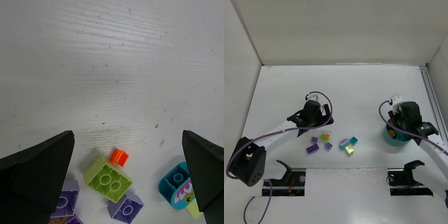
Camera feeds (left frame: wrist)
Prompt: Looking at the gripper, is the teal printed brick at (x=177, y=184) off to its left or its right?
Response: Right.

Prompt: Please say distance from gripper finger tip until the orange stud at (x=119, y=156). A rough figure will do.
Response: Approximately 8 cm.

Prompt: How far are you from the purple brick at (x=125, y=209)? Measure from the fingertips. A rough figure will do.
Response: Approximately 13 cm.

